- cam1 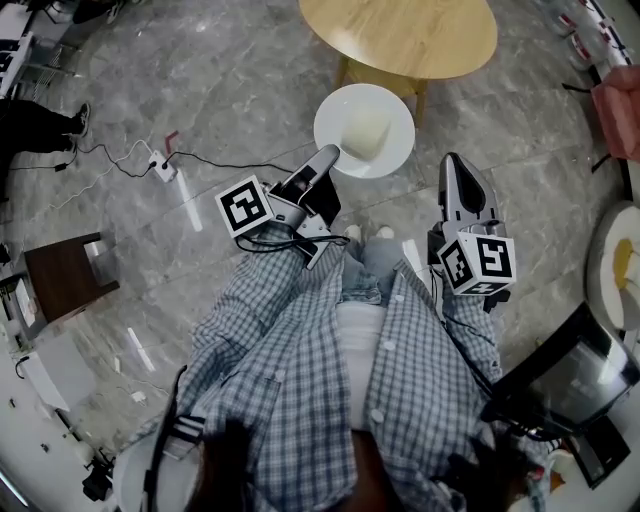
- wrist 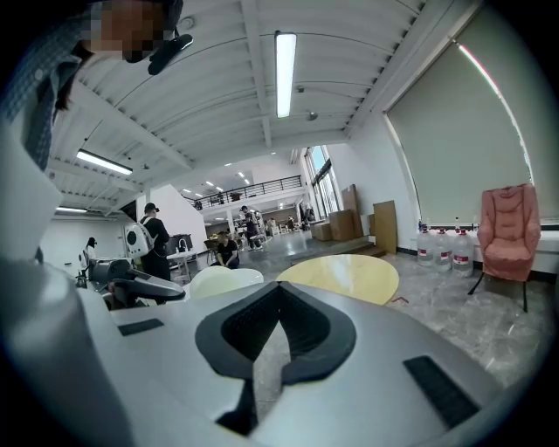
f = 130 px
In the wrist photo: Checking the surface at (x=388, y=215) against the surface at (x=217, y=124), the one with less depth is the surface at (x=217, y=124).
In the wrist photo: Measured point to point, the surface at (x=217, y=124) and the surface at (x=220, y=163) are 0.94 meters apart.
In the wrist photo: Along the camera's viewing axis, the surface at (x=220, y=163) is 2.59 meters out.
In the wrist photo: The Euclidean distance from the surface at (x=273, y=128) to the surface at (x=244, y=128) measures 0.55 meters.
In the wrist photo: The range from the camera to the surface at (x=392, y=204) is 1.88 meters.
